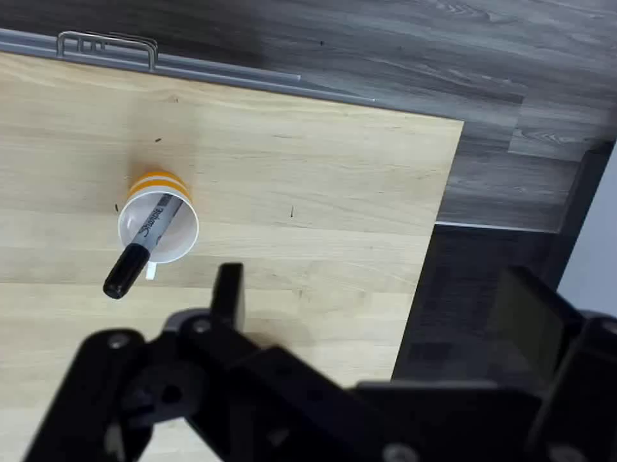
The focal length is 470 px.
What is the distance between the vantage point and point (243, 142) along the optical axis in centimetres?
50.8

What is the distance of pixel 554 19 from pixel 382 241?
1371 mm

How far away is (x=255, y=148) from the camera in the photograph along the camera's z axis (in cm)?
51.4

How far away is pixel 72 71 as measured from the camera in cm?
43.6

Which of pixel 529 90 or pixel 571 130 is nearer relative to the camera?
pixel 529 90

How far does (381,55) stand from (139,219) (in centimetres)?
118.7

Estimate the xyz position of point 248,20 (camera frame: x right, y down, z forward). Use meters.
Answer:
(-0.167, -0.583, 1.297)

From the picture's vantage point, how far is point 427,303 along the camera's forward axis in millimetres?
1872

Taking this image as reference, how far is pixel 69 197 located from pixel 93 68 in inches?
5.23

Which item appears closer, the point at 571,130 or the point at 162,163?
the point at 162,163

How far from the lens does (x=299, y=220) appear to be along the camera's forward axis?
56.2 cm

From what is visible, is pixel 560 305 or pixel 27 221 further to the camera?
pixel 27 221

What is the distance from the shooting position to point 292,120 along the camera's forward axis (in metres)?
0.515

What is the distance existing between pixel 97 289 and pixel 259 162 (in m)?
0.233

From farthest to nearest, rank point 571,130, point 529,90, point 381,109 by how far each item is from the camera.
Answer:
point 571,130, point 529,90, point 381,109

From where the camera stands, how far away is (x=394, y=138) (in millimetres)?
558

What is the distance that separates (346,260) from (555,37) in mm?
1412

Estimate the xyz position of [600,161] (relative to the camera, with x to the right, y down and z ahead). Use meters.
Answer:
(1.101, -0.264, 1.845)

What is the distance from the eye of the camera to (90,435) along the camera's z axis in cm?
7.8

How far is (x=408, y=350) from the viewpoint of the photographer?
76.29 inches

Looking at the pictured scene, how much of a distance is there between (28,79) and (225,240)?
253 millimetres

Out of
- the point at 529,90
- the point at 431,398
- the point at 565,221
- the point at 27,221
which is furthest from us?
the point at 565,221

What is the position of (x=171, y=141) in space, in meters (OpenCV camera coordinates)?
(-0.143, -0.094, 0.486)
